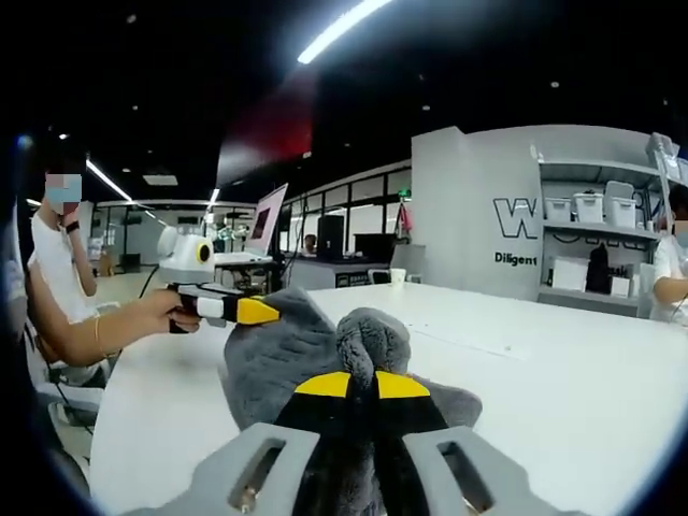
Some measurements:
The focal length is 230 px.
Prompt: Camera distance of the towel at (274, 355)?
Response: About 19.9 cm.

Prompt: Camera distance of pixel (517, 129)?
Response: About 183.4 cm.

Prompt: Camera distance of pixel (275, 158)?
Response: About 63.4 cm.

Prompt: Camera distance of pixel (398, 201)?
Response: About 380.6 cm.

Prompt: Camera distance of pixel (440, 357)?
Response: About 33.7 cm.

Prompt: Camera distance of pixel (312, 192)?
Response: About 545.0 cm.

